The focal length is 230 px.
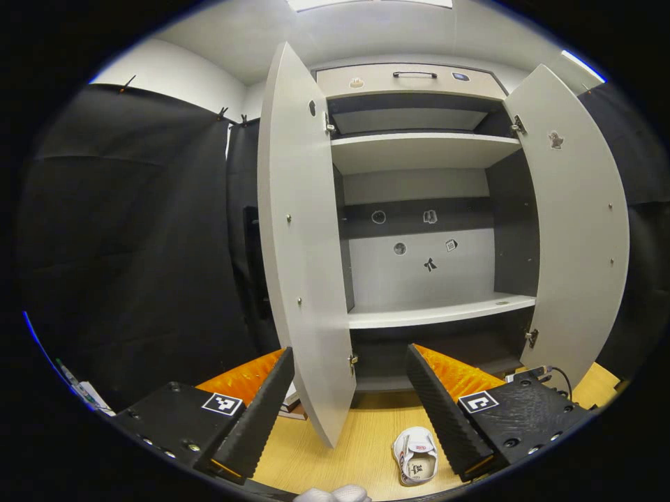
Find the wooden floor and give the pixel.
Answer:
[343, 446]

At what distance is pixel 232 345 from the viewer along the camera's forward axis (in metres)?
0.89

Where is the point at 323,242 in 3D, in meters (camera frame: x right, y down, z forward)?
(-0.018, -0.014, 0.343)

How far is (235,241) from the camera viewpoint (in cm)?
102.6

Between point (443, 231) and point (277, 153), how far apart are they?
576 millimetres

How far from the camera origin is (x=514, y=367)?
34.4 cm

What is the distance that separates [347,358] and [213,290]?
733 mm

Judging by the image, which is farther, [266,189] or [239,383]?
[266,189]

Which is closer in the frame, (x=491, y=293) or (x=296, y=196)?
(x=296, y=196)

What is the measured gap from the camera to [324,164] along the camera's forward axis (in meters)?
0.38

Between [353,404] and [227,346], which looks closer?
[353,404]

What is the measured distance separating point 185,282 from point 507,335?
1.15 meters

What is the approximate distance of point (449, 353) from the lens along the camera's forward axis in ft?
1.65

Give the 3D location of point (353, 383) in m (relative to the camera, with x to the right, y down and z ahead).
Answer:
(0.035, 0.341, 0.425)

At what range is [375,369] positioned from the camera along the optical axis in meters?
0.50

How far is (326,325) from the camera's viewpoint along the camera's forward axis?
0.31 meters

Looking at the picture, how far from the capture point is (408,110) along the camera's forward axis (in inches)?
18.65

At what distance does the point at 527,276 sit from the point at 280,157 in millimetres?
592

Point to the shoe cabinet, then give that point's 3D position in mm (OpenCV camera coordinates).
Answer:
(423, 209), at (267, -145, 630)
